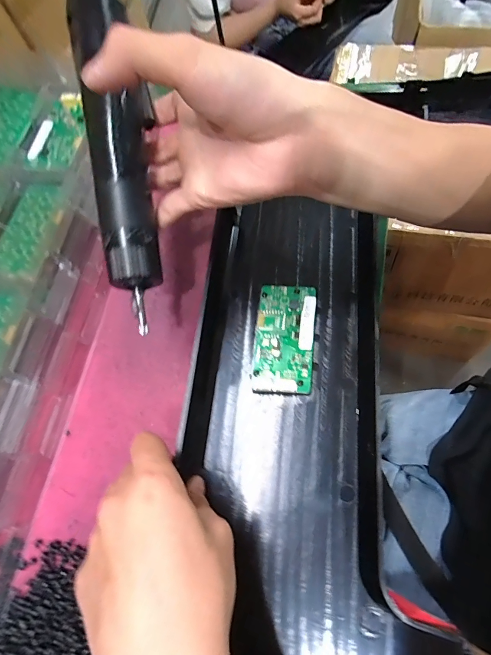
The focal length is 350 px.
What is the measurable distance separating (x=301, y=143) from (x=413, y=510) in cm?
37.6

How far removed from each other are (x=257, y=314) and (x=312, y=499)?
15.6 centimetres

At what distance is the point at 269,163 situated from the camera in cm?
20.2

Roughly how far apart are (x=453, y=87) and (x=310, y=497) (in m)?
0.85

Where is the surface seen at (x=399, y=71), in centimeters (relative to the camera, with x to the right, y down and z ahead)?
(36.3, -57.6, 82.3)

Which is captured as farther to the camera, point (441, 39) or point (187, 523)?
point (441, 39)

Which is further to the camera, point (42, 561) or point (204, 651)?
point (42, 561)

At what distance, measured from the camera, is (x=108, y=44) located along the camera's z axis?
0.610 ft

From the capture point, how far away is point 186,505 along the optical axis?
7.11 inches

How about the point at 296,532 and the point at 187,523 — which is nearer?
the point at 187,523

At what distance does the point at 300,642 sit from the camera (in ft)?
0.68

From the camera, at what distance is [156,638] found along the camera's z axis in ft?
0.44

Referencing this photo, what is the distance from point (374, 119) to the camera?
0.656 feet

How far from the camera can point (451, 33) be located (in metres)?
0.78

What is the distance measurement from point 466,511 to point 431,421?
11.1 centimetres

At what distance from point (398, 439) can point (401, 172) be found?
0.32 m

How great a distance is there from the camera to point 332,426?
0.26 metres

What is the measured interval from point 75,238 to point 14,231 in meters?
0.06

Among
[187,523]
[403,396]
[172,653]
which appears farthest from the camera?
[403,396]

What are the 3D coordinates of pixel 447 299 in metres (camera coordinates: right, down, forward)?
(0.465, -0.056, 0.755)

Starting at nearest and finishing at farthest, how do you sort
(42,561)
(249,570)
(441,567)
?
(249,570) → (42,561) → (441,567)

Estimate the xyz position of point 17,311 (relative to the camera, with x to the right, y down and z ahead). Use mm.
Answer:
(-176, -8, 304)

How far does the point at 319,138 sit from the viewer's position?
19.3cm
